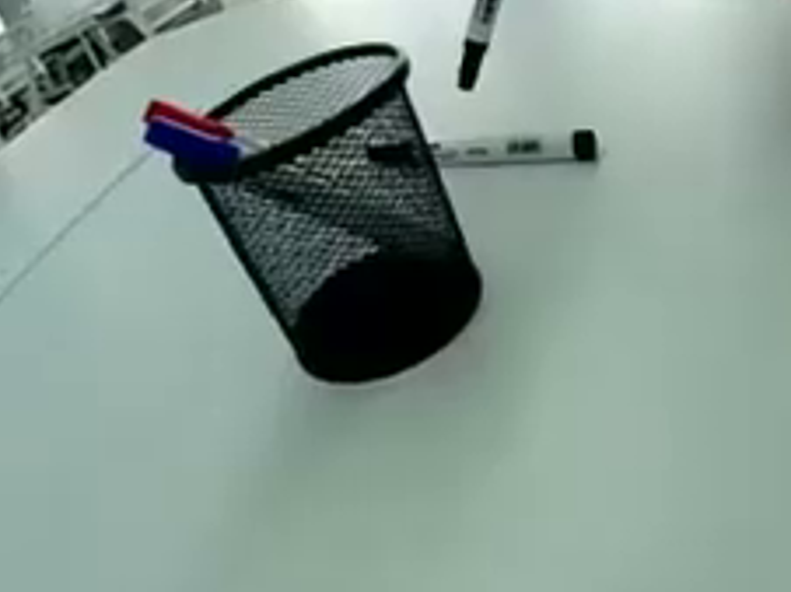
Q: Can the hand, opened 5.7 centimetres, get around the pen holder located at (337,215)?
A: no
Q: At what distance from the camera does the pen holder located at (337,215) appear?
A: about 23 centimetres
